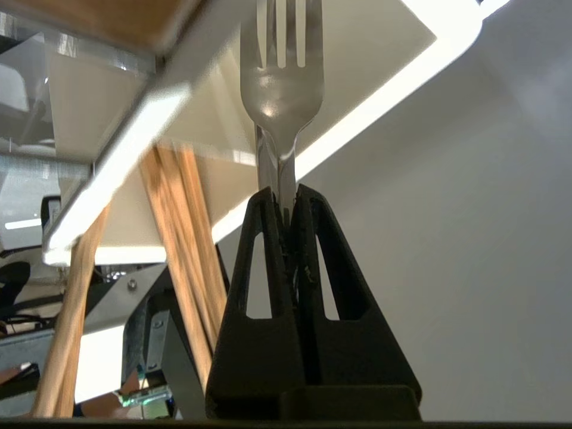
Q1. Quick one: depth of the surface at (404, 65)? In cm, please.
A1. 16.1 centimeters.

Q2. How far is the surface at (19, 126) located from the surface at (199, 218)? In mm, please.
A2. Best guess: 485 millimeters.

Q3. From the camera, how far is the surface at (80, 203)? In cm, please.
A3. 13.9 centimeters or so.

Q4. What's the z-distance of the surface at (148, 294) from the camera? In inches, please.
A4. Around 16.0 inches.

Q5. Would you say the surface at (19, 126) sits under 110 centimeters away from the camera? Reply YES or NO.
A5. YES.

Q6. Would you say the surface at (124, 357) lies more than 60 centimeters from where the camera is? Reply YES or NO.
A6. NO.

